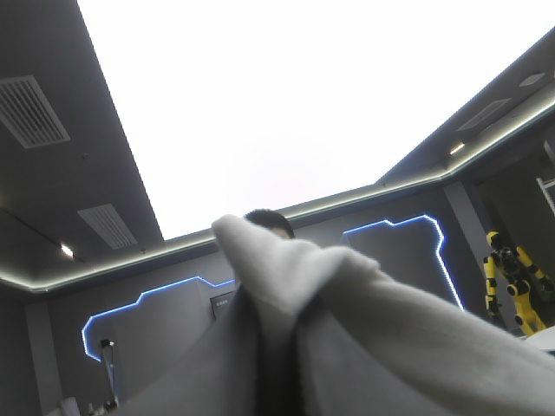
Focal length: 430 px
Q1. What's the camera depth reading for the surface at 334,215? No need to be exact.
A1. About 5.7 metres.

Q2. What's the camera depth reading for the surface at 127,189? No need to be exact.
A2. About 3.2 metres.

Q3. What's the camera depth reading for the surface at 299,94? No need to be exact.
A3. About 2.7 metres.

Q4. What's the camera depth reading for the surface at 194,259? No need to be exact.
A4. About 5.5 metres.

Q5. What's the camera depth reading for the surface at 480,35? No need to be exact.
A5. About 2.7 metres.

